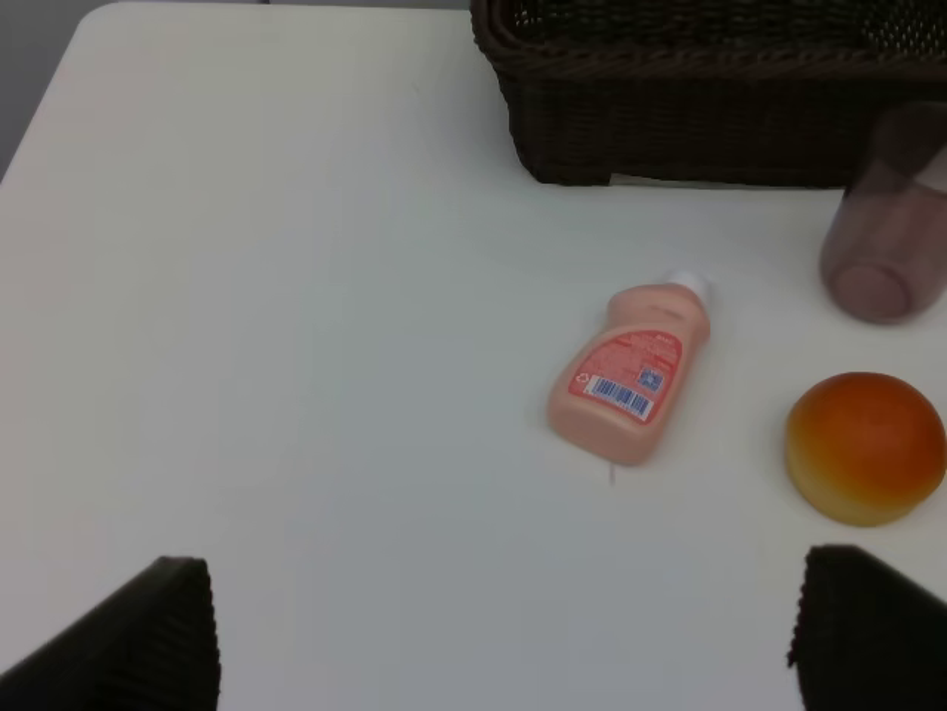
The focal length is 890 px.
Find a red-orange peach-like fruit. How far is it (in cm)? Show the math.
Position in the image: (866, 446)
Edges: (865, 374), (865, 526)
Span in pixels = 526 - 374 = 152 px
Real span ≈ 7.0 cm
Depth = focal length × real span / span in pixels = 890 × 7.0 / 152 = 41.0 cm
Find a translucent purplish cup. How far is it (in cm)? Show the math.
Position in the image: (891, 222)
Edges: (883, 117), (883, 323)
Span in pixels = 323 - 117 = 206 px
Real span ≈ 10.6 cm
Depth = focal length × real span / span in pixels = 890 × 10.6 / 206 = 45.8 cm
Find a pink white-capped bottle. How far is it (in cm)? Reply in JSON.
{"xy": [628, 371], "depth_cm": 42.5}
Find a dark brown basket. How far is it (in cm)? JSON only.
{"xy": [710, 104], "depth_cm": 48.2}
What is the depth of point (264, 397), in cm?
44.8
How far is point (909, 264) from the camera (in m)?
0.449
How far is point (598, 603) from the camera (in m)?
0.390
